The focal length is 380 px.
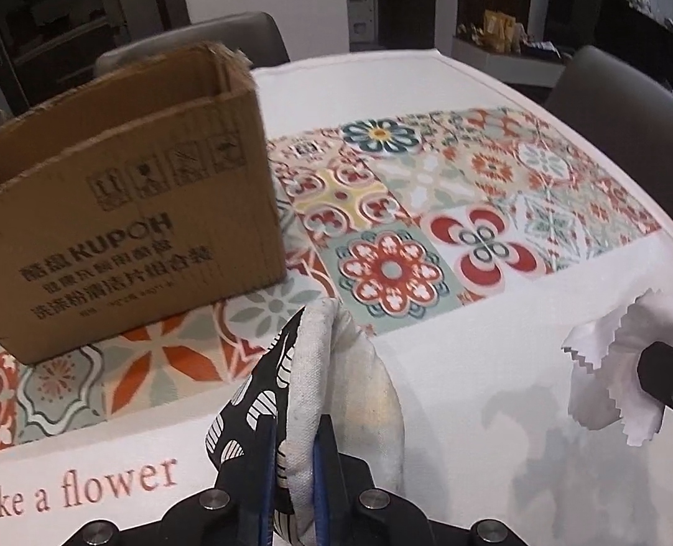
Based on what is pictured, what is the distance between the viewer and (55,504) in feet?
0.547

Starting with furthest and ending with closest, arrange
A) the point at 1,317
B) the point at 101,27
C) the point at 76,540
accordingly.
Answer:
the point at 101,27 → the point at 1,317 → the point at 76,540

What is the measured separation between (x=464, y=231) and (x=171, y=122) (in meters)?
0.253

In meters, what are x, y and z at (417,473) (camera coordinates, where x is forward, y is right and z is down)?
(0.194, 0.049, 0.113)

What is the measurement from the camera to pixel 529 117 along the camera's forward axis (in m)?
0.513

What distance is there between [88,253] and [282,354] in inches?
5.78

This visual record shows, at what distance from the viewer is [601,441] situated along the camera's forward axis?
7.84 inches

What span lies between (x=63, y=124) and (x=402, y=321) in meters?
0.319

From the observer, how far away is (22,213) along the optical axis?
0.154m

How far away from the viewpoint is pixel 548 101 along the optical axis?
636 millimetres

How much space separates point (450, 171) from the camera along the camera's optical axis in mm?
391

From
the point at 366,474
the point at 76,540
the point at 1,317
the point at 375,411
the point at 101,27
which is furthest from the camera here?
the point at 101,27

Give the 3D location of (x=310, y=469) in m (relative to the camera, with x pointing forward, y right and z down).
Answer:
(0.098, -0.006, 0.055)

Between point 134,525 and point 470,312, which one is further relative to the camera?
point 470,312

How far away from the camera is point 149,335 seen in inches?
10.14

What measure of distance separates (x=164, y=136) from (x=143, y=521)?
0.217 meters

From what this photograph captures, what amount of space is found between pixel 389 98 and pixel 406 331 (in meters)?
0.404

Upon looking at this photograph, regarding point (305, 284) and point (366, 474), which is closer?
point (366, 474)

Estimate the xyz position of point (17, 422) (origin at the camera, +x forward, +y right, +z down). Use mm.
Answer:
(203, -247, 107)

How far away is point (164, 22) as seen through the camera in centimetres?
113.6

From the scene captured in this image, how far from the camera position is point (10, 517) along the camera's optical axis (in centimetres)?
15.2

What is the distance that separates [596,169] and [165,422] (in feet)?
1.873

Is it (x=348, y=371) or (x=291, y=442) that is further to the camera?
(x=348, y=371)
